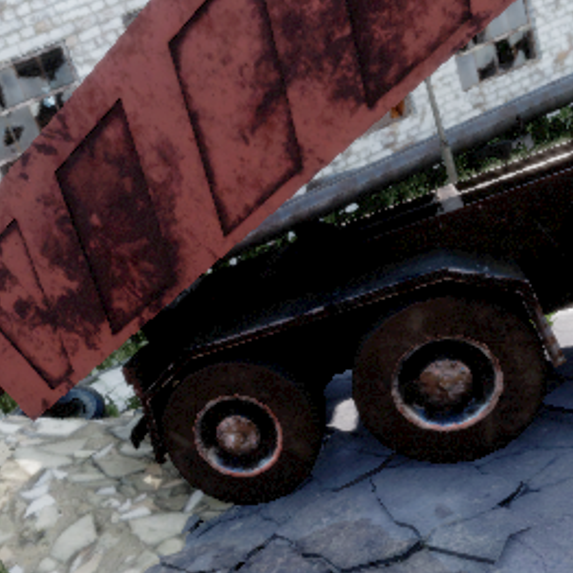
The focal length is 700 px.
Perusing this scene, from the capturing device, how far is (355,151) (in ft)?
73.0

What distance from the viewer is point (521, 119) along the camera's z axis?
18892 mm

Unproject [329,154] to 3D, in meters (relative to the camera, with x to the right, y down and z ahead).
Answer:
(0.22, -0.77, 4.76)

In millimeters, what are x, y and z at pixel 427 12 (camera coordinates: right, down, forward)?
(718, -1460, 4571)

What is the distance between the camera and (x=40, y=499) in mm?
6138

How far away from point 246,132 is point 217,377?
1.76 m

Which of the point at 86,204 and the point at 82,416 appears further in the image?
the point at 82,416

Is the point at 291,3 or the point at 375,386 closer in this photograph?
the point at 291,3

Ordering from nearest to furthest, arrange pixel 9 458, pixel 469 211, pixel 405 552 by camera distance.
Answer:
1. pixel 405 552
2. pixel 469 211
3. pixel 9 458

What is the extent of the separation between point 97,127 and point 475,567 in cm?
370

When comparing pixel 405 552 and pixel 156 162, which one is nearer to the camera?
pixel 405 552

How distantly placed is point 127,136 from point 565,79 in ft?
55.9

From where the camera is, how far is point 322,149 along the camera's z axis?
4758 millimetres

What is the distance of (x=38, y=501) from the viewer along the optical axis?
20.1ft

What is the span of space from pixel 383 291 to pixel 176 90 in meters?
1.89

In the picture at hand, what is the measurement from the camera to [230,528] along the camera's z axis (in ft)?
17.9

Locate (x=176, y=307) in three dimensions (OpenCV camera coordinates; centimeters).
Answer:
(-96, 19, 604)

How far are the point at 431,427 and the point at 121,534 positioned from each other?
267 cm

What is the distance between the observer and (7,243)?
519cm

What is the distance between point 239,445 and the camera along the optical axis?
5.50 m

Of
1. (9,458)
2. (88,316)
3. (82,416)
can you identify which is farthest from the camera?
(82,416)

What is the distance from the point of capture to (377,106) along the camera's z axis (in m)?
4.67

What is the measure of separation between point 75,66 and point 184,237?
50.7ft
